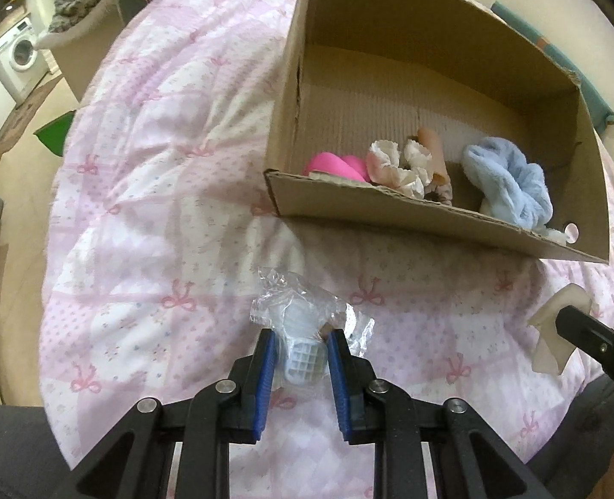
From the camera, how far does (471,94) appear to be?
20.7 centimetres

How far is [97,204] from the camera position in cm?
18.1

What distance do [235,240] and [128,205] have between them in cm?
8.9

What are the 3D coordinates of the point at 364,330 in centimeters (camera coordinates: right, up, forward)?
(3.1, -4.4, 13.5)

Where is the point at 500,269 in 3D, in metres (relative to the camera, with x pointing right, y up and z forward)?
(0.169, -0.015, 0.185)

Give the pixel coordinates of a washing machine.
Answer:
(20, 58)

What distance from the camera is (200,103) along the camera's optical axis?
205 mm

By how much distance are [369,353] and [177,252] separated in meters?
0.139

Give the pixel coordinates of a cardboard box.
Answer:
(410, 222)

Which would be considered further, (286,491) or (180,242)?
(180,242)

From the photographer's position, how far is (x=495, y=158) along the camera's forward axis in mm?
170

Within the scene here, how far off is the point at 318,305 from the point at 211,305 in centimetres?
6.7

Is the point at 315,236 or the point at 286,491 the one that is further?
the point at 315,236

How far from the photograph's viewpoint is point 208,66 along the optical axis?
8.62 inches

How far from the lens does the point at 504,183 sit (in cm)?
15.8

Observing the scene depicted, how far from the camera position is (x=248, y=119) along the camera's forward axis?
0.204 meters

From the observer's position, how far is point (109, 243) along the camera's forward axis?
15.1 cm

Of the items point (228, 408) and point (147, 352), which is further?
point (147, 352)

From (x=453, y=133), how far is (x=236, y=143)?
193 mm
